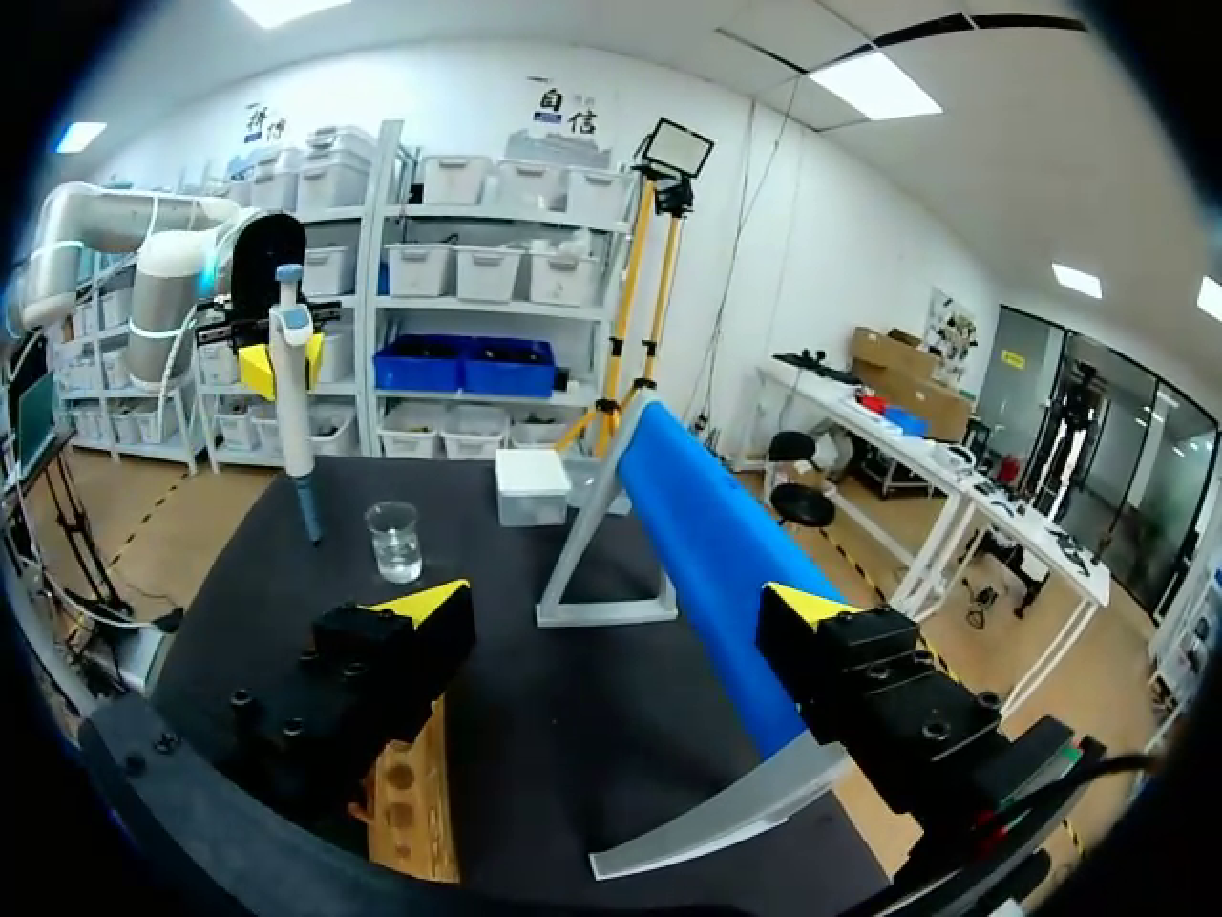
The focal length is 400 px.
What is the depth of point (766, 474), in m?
2.32
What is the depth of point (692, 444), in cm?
25.9
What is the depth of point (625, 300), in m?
1.66
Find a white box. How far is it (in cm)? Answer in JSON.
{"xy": [531, 482], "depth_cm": 57.5}
